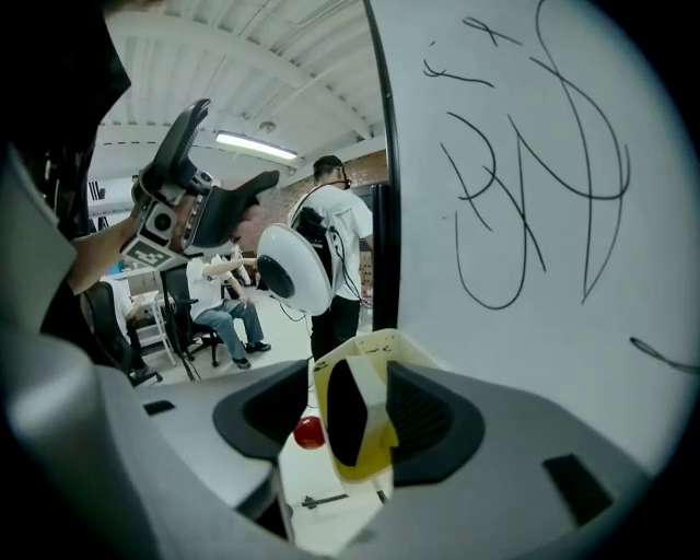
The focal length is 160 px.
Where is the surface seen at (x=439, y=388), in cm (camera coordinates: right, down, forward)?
(4.3, 5.2, 6.4)

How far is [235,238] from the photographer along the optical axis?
0.534ft

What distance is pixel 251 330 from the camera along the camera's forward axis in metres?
1.611

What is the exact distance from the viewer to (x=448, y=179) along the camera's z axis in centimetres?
9.4

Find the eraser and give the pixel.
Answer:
(368, 406)

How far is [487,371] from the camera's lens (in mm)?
82

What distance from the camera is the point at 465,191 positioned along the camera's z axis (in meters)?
0.086

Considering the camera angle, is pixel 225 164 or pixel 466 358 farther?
pixel 225 164

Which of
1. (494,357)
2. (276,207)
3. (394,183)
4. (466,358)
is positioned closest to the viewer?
(494,357)

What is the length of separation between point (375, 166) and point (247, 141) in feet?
5.898

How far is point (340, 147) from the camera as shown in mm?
2449

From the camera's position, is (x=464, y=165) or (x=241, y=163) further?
(x=241, y=163)

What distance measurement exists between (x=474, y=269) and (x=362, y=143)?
3031mm

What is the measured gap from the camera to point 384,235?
176 millimetres

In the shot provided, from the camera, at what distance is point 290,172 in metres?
3.249

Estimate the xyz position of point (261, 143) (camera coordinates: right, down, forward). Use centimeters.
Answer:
(-113.9, -178.9, 167.4)

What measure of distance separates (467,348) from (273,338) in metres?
2.172

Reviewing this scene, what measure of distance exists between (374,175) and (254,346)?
9.141 feet
